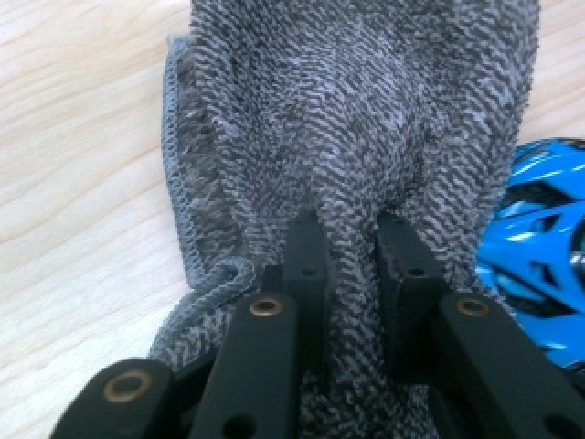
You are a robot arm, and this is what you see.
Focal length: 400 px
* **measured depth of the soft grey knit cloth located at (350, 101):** 9.8 cm
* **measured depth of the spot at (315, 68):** 10.5 cm
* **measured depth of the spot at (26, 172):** 13.1 cm
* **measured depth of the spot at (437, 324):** 6.7 cm
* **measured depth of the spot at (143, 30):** 14.6 cm
